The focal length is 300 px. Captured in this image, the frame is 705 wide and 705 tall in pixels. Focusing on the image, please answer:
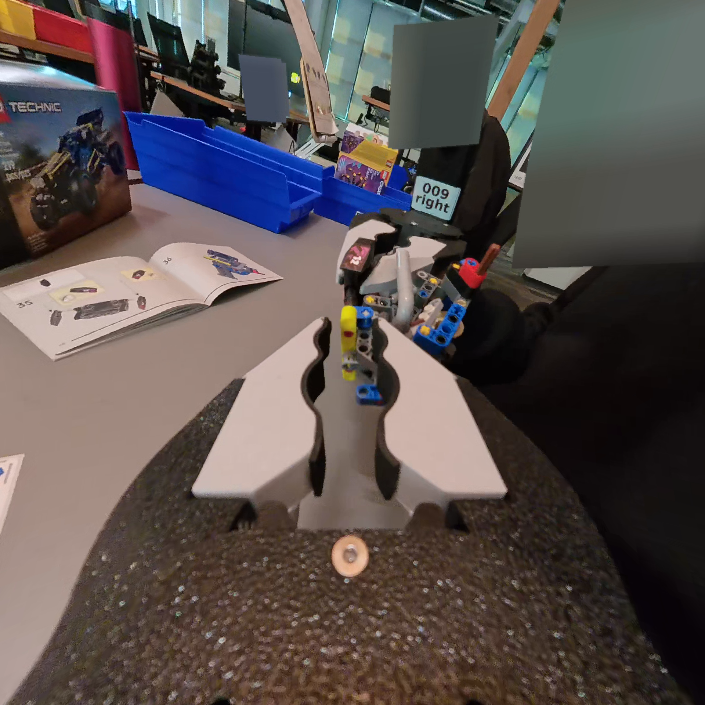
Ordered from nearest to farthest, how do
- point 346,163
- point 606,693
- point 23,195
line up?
1. point 606,693
2. point 23,195
3. point 346,163

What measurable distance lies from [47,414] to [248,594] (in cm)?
23.7

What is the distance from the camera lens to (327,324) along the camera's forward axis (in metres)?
0.136

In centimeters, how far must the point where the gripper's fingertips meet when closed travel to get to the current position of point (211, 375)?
16.6

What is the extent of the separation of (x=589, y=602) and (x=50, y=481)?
0.797ft

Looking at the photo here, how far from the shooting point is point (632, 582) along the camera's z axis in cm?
18.0

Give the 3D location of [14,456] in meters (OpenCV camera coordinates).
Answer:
(-0.196, 0.060, 0.171)

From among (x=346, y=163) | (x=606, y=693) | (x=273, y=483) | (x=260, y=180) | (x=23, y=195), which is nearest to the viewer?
(x=606, y=693)

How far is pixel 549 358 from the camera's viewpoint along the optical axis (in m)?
0.294

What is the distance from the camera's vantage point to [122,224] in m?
0.407

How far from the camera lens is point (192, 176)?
20.17 inches

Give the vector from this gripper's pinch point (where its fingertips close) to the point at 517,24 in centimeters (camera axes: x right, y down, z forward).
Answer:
(220.8, -438.9, 381.3)

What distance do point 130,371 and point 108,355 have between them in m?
0.026

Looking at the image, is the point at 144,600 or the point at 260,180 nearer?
the point at 144,600

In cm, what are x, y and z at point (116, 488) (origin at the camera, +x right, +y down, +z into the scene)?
(-13.9, 8.0, 17.4)

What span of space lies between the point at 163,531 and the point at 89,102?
47.6cm

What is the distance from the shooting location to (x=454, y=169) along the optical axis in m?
0.241

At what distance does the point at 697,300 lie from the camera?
196 millimetres

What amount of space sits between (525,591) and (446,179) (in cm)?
27.9

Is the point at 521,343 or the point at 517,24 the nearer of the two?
the point at 521,343

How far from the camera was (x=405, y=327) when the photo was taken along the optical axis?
0.151 metres

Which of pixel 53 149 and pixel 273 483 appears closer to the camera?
pixel 273 483

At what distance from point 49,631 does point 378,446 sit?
6.85 inches

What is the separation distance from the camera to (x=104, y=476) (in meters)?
0.177

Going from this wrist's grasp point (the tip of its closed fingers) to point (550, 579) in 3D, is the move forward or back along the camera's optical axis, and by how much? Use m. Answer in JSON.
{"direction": "back", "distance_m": 0.102}

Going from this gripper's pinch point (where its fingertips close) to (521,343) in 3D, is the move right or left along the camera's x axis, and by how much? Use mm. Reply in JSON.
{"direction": "right", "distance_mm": 192}

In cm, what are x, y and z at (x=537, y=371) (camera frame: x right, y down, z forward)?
(18.8, 2.0, 30.1)
